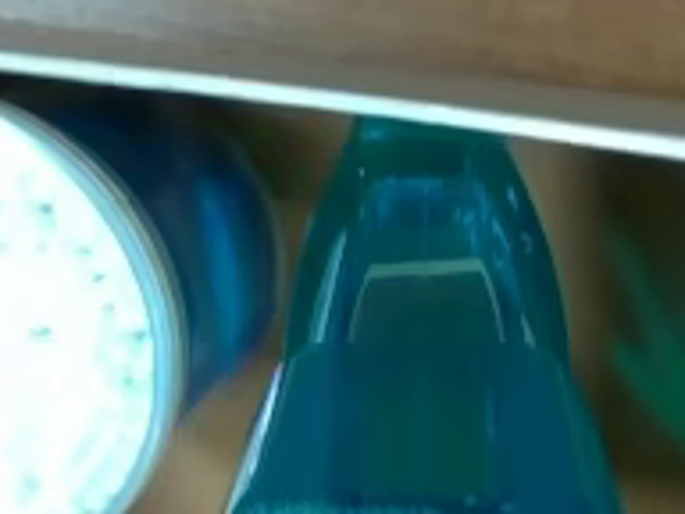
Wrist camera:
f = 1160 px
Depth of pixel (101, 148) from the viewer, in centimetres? About 18.2 cm
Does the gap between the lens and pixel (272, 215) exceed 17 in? Nope
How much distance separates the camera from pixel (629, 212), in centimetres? About 23.6 cm
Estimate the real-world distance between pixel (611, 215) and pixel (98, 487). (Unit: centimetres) About 11.7 cm
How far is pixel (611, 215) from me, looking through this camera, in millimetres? About 237 mm
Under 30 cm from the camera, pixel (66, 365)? Yep
